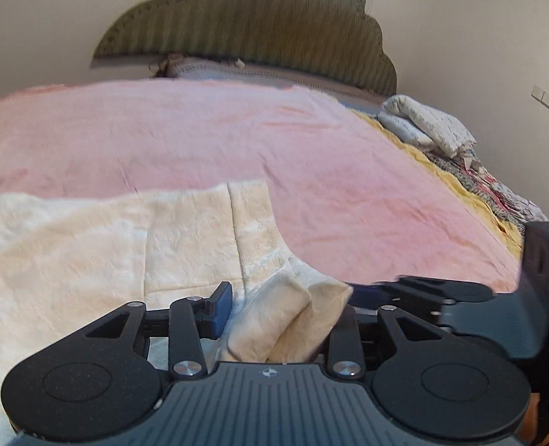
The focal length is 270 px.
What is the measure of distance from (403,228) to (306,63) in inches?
58.46

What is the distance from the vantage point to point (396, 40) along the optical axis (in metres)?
1.568

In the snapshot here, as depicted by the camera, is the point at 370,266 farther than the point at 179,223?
Yes

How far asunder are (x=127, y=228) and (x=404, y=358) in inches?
7.60

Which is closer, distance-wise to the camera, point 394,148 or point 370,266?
point 370,266

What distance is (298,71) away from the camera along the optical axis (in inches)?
56.89

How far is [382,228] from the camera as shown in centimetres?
30.0

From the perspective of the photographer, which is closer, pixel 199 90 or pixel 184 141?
pixel 184 141

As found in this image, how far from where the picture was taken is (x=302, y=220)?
0.271 metres

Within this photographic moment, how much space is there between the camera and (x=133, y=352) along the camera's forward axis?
0.200 feet

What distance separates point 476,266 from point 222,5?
1444 mm

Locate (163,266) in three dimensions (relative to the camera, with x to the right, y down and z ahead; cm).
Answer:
(-7.2, 2.8, 16.5)

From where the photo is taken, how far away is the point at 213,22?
1.051 metres

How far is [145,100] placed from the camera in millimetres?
420

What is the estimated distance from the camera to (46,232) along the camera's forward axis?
0.498ft

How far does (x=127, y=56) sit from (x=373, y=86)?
163.6cm

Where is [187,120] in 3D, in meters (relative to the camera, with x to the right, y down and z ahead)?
(-0.136, -0.162, 0.390)

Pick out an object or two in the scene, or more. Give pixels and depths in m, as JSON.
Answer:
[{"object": "green padded headboard", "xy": [249, 29], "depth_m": 1.158}, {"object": "cream fleece pants", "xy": [133, 244], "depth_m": 0.175}, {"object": "pink bedspread", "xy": [234, 138], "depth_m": 0.378}]
